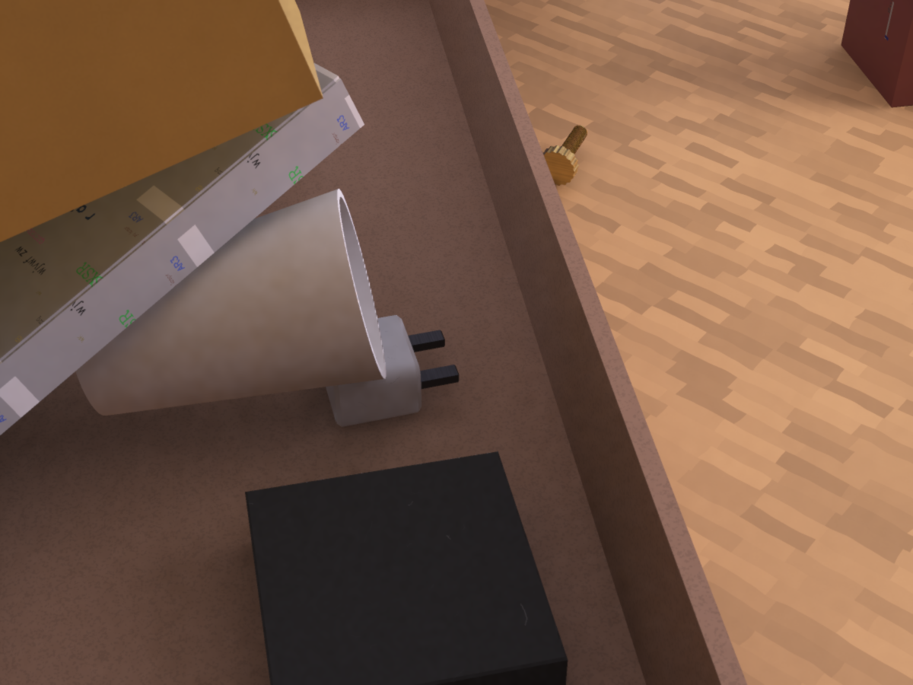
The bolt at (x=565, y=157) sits 647mm from the camera.
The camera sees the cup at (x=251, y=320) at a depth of 467mm.
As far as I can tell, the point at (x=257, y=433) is 527mm from the camera.
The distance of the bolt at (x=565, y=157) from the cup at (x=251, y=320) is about 233mm.
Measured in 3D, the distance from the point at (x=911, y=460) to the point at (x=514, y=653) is 195mm.
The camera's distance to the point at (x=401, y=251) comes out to 615mm.
